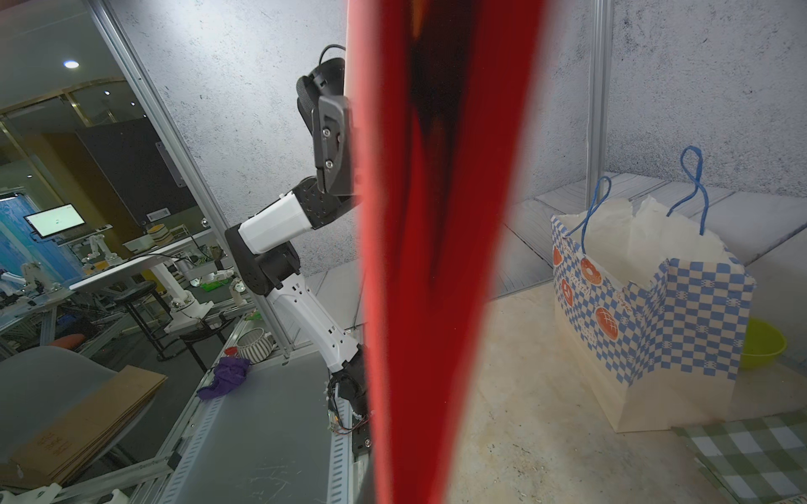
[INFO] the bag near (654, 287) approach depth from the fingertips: 24 cm
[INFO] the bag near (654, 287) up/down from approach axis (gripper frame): Down by 8 cm
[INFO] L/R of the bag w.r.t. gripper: Right
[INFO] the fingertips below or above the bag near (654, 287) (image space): Below
